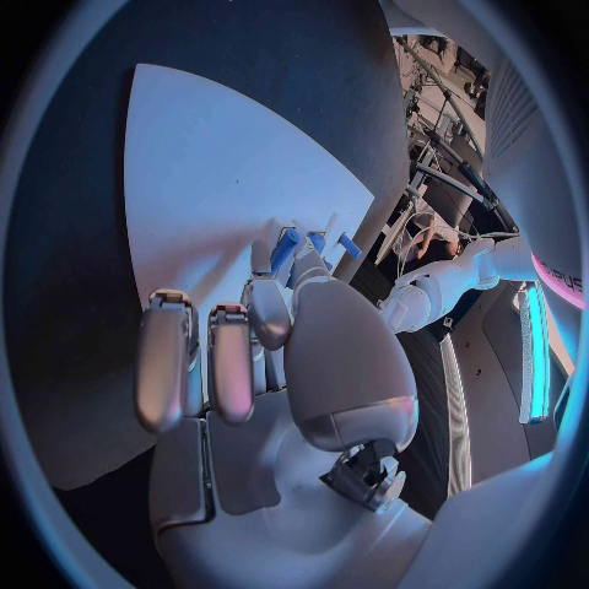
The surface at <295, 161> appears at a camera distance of 12 centimetres.
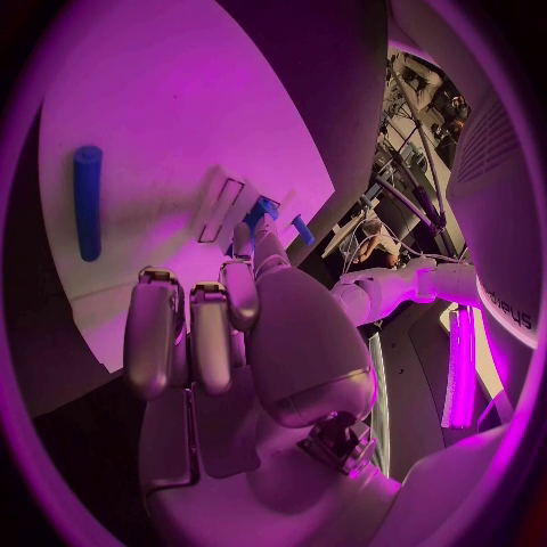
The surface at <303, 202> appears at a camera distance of 24 centimetres.
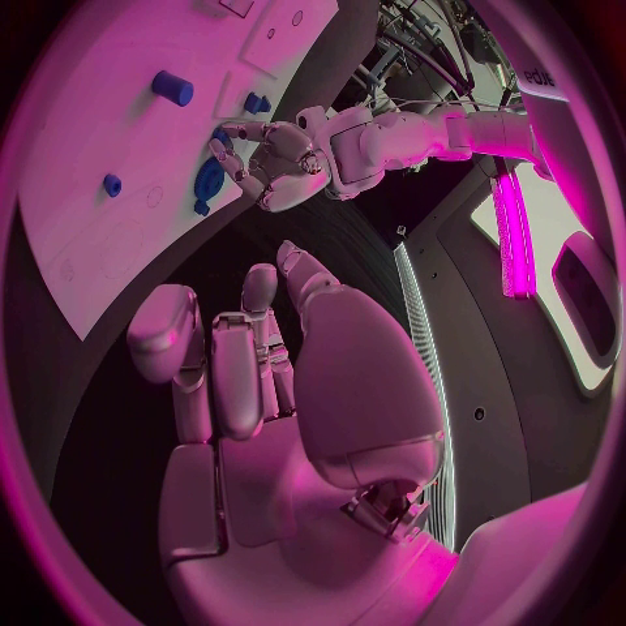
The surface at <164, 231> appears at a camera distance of 20 centimetres.
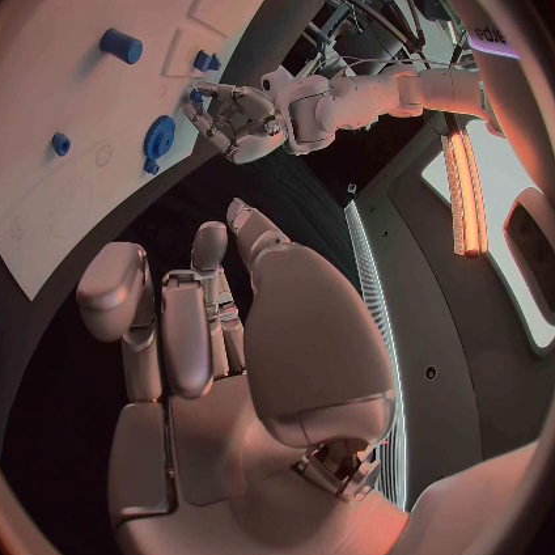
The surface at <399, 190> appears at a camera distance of 219 centimetres.
